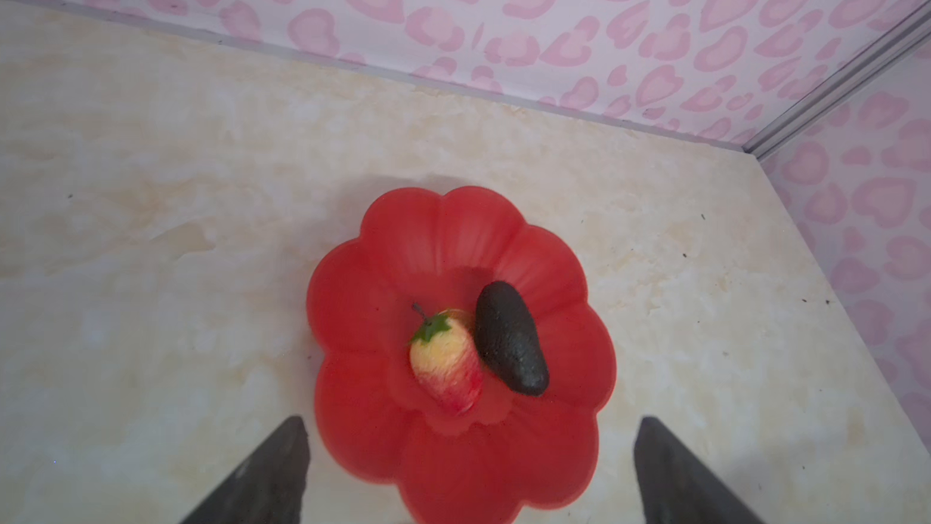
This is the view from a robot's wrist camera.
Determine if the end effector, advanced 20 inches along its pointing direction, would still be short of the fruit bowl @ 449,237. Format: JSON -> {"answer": false}
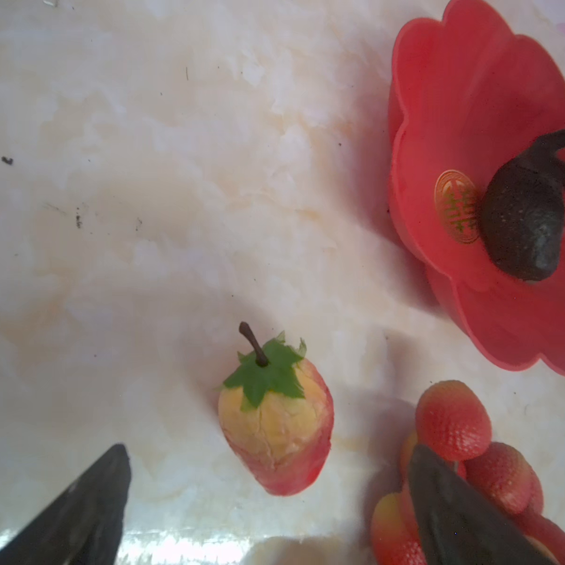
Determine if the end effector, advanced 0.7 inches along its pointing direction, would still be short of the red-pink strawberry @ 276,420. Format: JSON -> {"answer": true}
